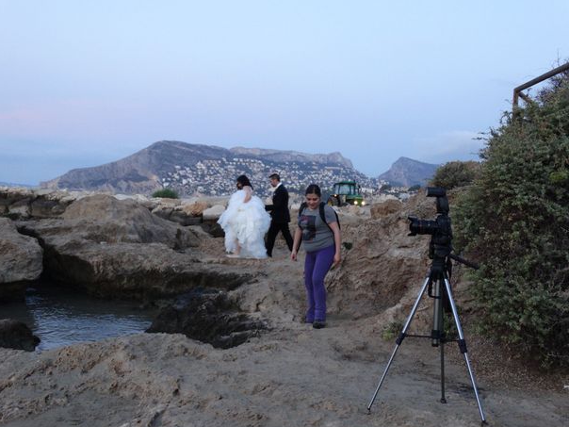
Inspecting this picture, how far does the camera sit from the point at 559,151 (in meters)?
5.22

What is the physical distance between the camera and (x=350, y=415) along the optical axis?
3.98 metres

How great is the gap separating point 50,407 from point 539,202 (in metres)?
4.39

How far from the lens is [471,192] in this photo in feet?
18.6

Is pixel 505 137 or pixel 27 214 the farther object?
pixel 27 214

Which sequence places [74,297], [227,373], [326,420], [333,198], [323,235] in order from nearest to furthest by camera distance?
[326,420] → [227,373] → [323,235] → [74,297] → [333,198]

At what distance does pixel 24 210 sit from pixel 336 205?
15.7 meters

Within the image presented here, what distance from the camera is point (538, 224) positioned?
515cm

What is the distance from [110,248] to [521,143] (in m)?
8.45

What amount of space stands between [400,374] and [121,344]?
8.62 ft

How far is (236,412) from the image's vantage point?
403 centimetres

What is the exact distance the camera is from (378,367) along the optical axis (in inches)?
211

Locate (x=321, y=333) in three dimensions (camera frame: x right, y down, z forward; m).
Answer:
(0.43, 1.38, 6.61)

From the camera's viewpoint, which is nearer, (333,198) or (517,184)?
(517,184)

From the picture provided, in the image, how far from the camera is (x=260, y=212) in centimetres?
1213

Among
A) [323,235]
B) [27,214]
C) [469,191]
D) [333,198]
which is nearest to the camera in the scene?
[469,191]

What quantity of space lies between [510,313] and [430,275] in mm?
1011

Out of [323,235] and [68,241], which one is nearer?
[323,235]

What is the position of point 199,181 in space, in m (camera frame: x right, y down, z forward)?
(-9.13, -3.43, 61.32)

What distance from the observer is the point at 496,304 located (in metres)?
5.03

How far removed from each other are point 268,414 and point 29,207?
19296 mm

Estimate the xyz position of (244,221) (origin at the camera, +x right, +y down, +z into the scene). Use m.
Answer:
(-0.85, 0.18, 12.10)

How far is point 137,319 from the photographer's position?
32.1ft
